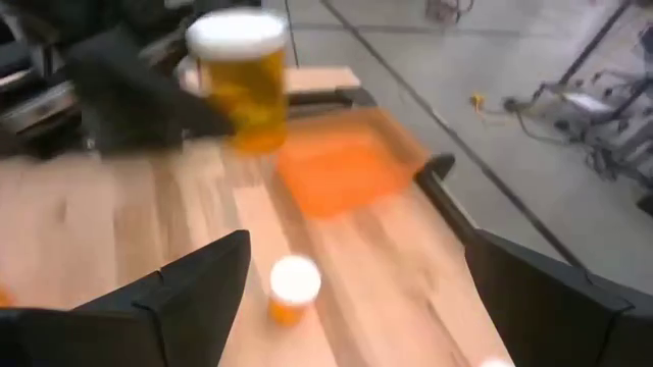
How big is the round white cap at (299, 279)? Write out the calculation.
Real size ~ 4.4 cm
Edge pixels: (270, 279), (320, 279)
Size in pixels = 320 - 270 = 50 px
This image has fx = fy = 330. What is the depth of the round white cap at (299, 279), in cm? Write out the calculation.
Depth = focal length * real size / size in pixels = 330 * 4.4 / 50 = 29.0 cm
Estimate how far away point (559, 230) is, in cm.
190.4
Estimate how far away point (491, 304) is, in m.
0.09
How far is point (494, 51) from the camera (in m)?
3.68
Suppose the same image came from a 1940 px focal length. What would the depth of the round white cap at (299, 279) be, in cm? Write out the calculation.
Depth = focal length * real size / size in pixels = 1940 * 4.4 / 50 = 170.7 cm
